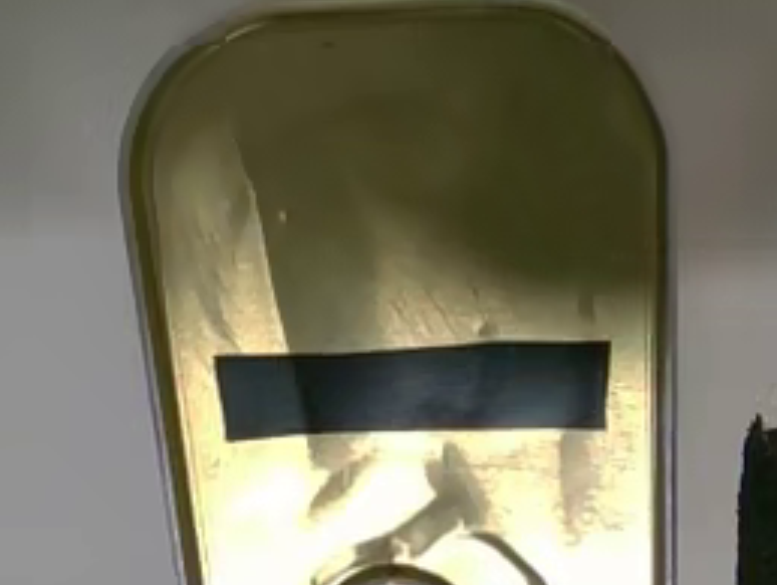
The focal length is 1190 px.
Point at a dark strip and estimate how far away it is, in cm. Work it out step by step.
Pixel: (483, 384)
Edge pixels: (221, 395), (606, 384)
Size in pixels = sqrt((606 - 221)^2 + (395 - 384)^2) = 385 px
Physical size: about 4.3 cm
Distance from the camera = focal length * physical size / size in pixels = 1190 * 4.3 / 385 = 13.3 cm
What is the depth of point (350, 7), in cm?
11.9
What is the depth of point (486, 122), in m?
0.12
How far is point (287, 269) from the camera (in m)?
0.13
